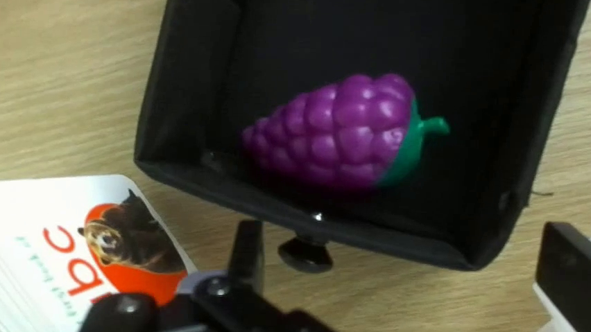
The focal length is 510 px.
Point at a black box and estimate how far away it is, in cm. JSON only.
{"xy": [551, 78], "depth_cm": 16.0}
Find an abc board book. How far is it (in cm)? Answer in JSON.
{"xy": [39, 238], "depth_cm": 17.6}
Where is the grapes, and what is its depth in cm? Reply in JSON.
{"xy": [338, 134], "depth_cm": 19.4}
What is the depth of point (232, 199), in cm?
18.1
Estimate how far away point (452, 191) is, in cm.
22.5
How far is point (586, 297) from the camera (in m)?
0.13
